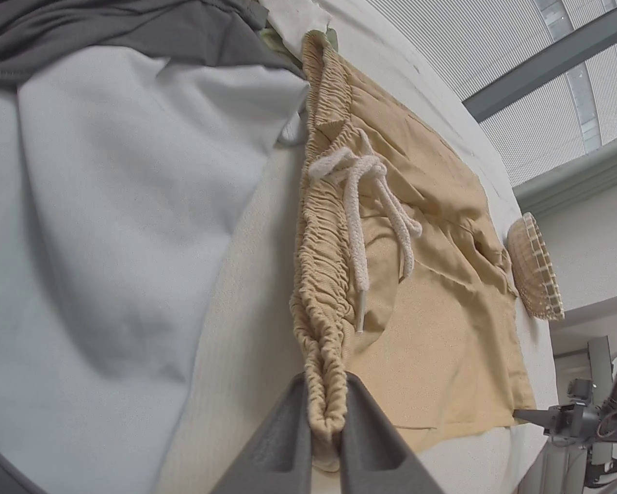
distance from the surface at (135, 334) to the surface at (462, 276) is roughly 27.3 cm
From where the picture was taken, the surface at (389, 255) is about 14.8 cm away.
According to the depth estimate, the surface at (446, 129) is 46.3 cm from the camera.
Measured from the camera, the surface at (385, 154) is 18.7 cm away.
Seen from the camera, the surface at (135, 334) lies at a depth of 7.8 cm.
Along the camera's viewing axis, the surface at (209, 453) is 8.5 cm out.
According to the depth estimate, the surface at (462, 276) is 23.5 cm from the camera.
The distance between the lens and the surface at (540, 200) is 134.9 cm.
